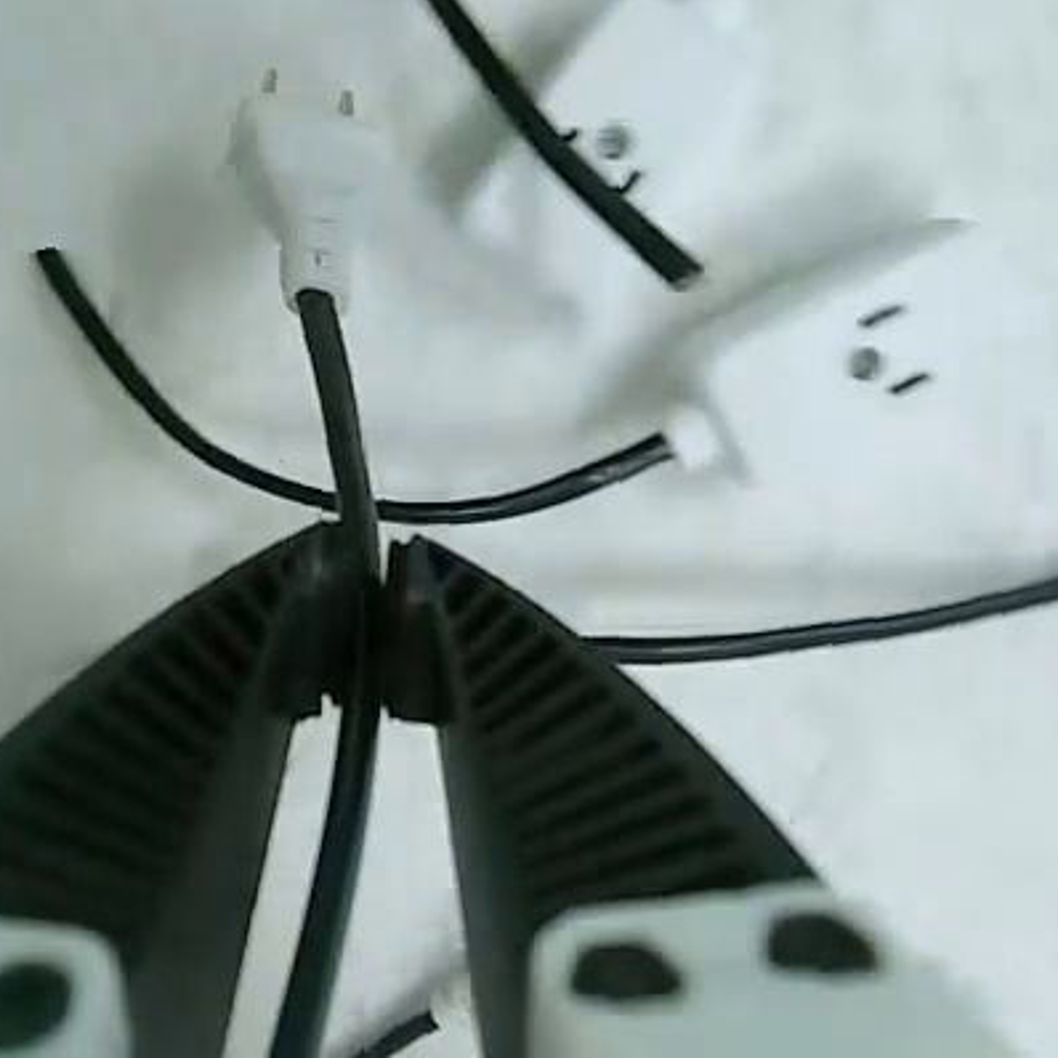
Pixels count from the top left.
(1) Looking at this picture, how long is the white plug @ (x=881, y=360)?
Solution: 6.7 cm
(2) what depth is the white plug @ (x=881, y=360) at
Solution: 19.4 cm
